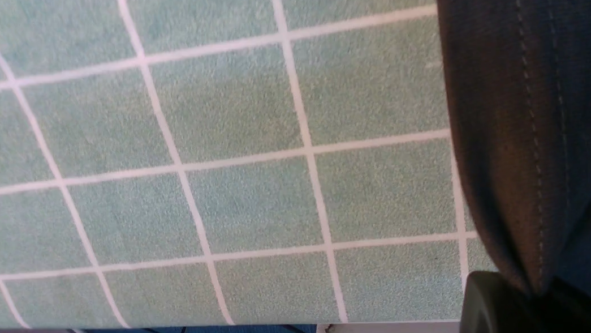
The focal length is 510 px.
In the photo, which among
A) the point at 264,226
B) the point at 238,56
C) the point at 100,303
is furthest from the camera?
the point at 100,303

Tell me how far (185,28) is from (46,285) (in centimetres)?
13.2

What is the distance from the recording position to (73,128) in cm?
18.7

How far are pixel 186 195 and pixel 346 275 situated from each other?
6.8cm

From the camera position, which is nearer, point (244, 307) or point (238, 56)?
point (238, 56)

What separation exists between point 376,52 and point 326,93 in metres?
0.020

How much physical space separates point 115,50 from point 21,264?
108mm

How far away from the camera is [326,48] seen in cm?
16.1

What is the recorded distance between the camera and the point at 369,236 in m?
0.187

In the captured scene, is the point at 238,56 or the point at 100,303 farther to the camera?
the point at 100,303

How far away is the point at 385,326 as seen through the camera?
20.7 cm

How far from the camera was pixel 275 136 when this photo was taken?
176 millimetres

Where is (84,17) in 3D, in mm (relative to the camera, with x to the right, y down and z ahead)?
(-67, -47, 169)

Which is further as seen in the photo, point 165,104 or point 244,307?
point 244,307

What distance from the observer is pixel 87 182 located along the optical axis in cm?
19.6

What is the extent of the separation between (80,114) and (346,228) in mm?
103

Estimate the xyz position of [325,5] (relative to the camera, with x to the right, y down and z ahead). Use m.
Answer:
(0.009, -0.048, 0.155)

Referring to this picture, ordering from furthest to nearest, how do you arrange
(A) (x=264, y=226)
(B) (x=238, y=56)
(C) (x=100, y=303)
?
1. (C) (x=100, y=303)
2. (A) (x=264, y=226)
3. (B) (x=238, y=56)

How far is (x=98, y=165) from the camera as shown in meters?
0.192

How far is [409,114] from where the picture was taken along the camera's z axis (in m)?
0.165

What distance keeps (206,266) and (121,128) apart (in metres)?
0.063

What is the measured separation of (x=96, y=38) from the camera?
17.1 cm

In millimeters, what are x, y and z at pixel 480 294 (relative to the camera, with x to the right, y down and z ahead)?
(38, 26, 104)
